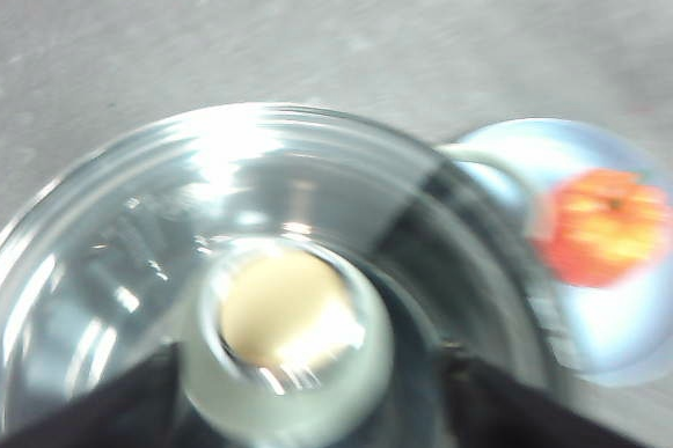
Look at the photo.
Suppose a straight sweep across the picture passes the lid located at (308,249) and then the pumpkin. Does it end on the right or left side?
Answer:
Right
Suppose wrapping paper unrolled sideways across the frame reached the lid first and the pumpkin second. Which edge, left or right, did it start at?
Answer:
Left
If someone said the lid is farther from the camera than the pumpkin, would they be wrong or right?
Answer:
Wrong
